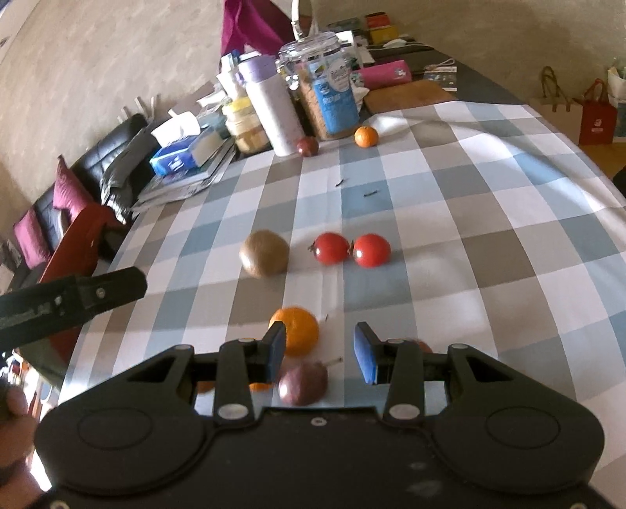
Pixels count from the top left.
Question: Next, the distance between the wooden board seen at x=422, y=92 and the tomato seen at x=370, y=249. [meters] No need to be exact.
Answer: About 0.44 meters

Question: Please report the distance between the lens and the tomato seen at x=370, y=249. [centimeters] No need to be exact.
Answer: About 28 centimeters

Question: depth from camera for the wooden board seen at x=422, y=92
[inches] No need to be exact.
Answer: About 20 inches

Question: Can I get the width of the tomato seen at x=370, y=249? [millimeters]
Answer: About 37 millimeters

